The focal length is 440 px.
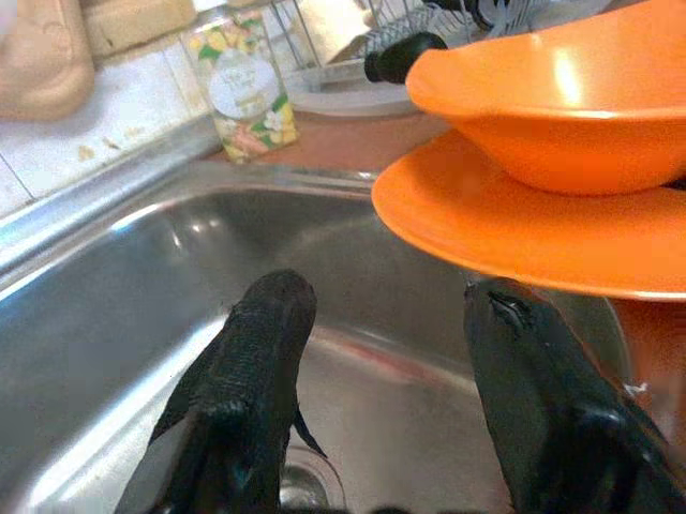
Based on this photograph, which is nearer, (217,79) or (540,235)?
(540,235)

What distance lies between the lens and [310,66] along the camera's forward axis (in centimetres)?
52.8

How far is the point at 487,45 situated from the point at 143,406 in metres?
0.40

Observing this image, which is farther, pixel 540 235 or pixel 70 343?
pixel 70 343

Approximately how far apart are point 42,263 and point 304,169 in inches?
8.57

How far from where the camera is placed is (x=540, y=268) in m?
0.16

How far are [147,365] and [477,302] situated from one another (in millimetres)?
377

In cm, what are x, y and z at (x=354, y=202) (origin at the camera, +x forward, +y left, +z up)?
(30.1, -0.5, 3.9)

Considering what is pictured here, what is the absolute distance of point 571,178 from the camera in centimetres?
18.7

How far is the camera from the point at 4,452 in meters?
0.32

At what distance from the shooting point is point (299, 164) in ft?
1.25

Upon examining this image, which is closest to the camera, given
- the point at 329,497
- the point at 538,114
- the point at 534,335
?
the point at 534,335

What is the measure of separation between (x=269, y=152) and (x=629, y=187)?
1.032 ft

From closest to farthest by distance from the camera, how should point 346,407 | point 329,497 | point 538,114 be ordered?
point 538,114 < point 329,497 < point 346,407

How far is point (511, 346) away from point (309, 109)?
0.43 m

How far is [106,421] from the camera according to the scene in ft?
1.21

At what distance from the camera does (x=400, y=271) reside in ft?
1.02

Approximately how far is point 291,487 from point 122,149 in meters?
0.36

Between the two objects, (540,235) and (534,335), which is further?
(540,235)

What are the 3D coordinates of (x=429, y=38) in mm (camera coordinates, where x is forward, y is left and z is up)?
(381, -72, 197)

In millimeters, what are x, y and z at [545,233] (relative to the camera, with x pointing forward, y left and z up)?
(187, -86, 11)

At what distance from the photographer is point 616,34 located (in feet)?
0.89

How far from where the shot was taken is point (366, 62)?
422 mm
